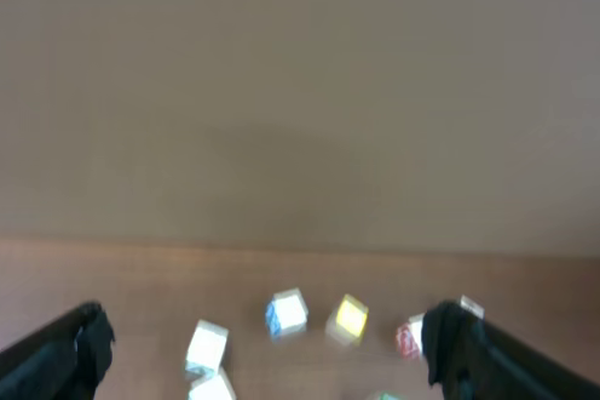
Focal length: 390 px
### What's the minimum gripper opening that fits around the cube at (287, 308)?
4 centimeters

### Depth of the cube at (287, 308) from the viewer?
40 centimeters

